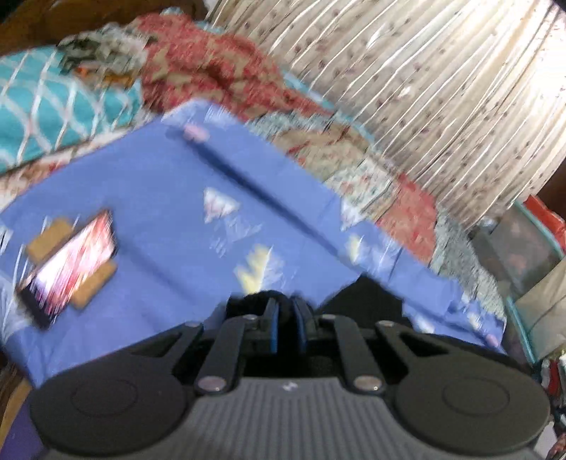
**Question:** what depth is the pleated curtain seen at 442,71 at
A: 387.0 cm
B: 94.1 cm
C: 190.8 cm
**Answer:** B

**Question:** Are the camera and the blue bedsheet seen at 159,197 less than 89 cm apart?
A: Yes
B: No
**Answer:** A

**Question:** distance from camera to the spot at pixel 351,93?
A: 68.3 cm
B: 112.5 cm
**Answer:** B

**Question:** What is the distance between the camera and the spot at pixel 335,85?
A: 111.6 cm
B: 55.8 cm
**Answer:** A

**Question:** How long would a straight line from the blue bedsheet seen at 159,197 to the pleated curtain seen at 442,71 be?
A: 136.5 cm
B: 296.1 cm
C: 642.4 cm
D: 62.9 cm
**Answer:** A

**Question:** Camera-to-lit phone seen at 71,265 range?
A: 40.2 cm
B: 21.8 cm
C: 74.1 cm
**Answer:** B

